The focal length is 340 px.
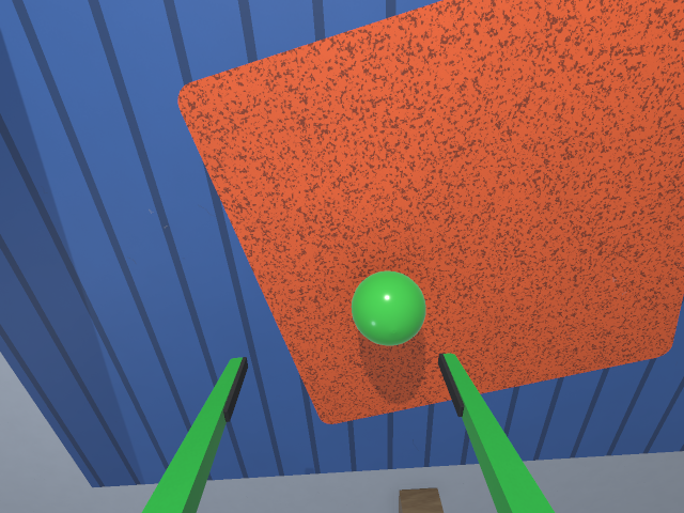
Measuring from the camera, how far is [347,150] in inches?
6.92

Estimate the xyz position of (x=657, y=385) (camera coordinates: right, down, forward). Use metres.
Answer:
(0.245, 0.100, 0.260)

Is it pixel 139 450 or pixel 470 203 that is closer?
pixel 470 203

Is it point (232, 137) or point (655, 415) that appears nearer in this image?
point (232, 137)

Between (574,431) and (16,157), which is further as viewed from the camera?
(574,431)

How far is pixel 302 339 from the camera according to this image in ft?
0.759

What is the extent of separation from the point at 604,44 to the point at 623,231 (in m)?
0.105

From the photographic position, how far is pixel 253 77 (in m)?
0.160

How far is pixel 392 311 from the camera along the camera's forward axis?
174 mm

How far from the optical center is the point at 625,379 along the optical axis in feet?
0.842

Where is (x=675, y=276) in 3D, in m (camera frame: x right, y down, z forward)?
(0.214, 0.013, 0.215)

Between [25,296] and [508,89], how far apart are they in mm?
305

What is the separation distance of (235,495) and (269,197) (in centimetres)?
163.3

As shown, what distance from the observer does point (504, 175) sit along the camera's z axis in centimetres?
18.4

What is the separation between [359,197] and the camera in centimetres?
18.7

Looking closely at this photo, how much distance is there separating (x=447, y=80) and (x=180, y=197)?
0.152m

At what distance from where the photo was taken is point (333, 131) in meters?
0.172
